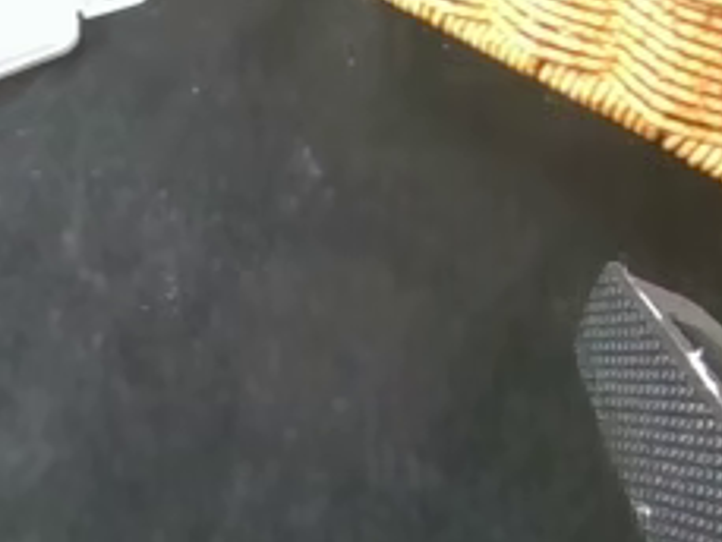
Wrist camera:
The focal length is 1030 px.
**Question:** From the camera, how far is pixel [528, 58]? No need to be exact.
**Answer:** 26 cm

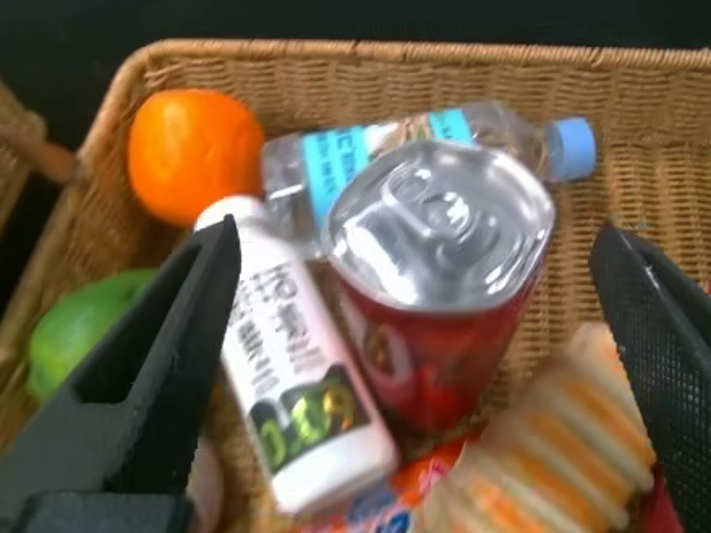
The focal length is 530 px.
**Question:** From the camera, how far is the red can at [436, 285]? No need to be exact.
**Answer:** 13 cm

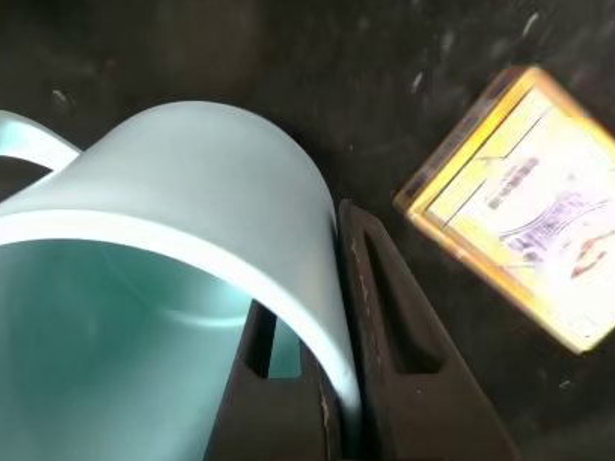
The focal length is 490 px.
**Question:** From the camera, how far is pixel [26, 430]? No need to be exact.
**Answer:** 10 cm

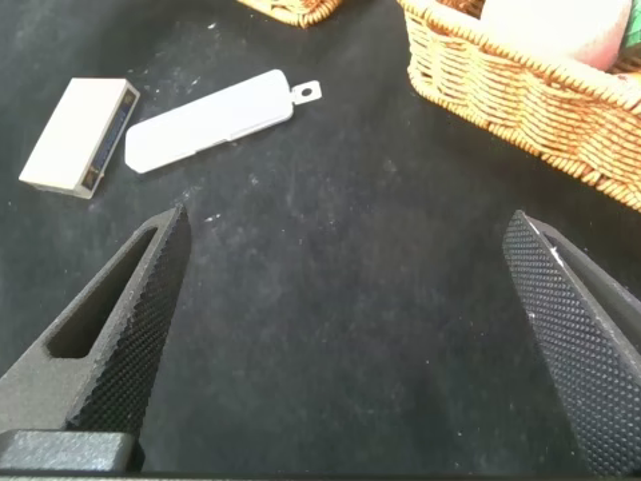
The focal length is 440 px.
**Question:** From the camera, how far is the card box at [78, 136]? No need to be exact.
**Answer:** 33 cm

